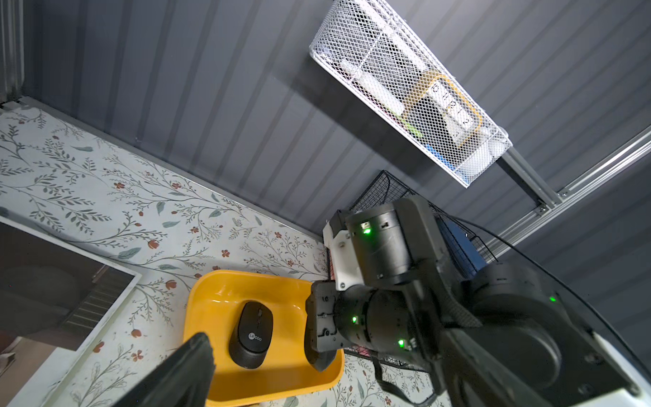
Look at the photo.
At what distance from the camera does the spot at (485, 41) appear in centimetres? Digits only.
45.5
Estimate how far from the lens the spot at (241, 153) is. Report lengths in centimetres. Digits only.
56.1
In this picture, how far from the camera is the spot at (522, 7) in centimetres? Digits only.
43.0
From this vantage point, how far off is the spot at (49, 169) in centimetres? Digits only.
37.7
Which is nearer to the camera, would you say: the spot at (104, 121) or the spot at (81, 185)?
spot at (81, 185)
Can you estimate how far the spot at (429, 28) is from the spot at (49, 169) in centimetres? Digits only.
67.0
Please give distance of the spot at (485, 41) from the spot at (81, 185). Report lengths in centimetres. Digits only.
74.4
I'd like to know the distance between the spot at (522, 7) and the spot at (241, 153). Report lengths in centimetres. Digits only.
59.9
